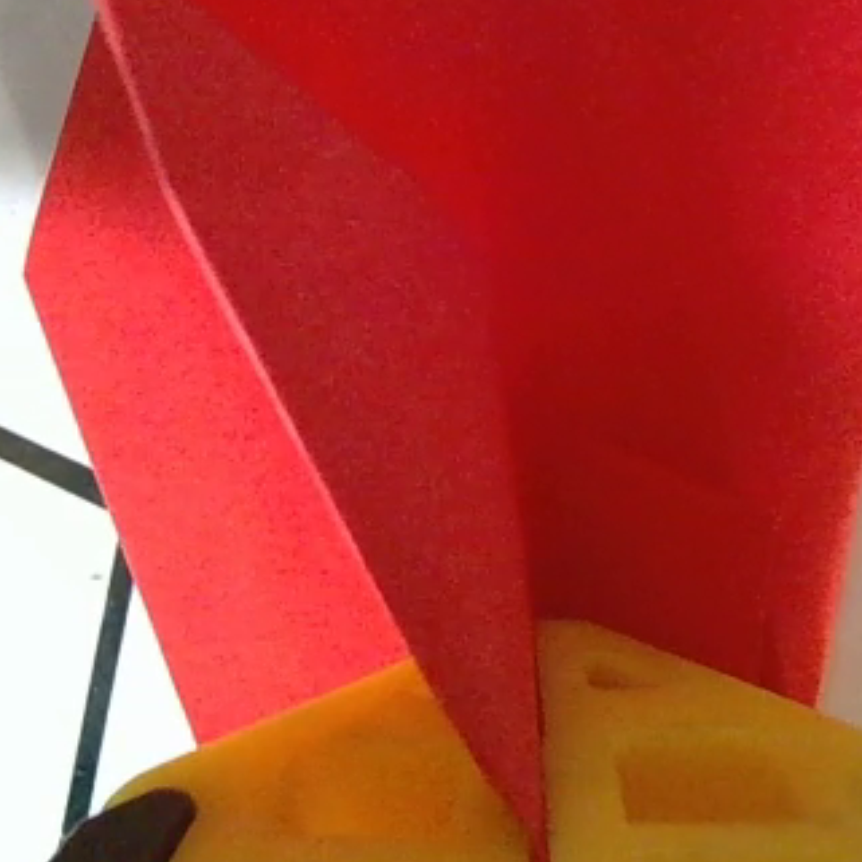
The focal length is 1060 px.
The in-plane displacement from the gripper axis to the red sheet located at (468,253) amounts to 0.6 centimeters to the left and 3.3 centimeters up.
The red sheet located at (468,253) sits 3.8 centimeters from the gripper's fingertips.
